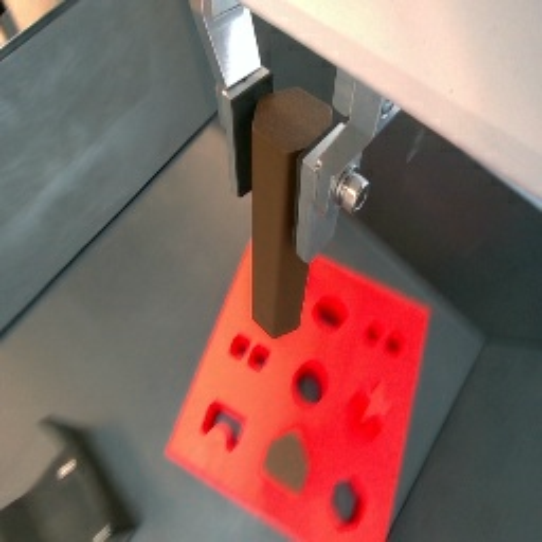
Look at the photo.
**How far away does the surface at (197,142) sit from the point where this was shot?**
about 0.563 m

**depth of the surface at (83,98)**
about 0.483 m

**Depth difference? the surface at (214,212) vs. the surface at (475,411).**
about 0.136 m

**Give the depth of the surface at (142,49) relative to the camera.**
about 0.516 m

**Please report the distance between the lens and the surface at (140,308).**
about 0.467 m

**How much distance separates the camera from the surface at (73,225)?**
about 0.489 m

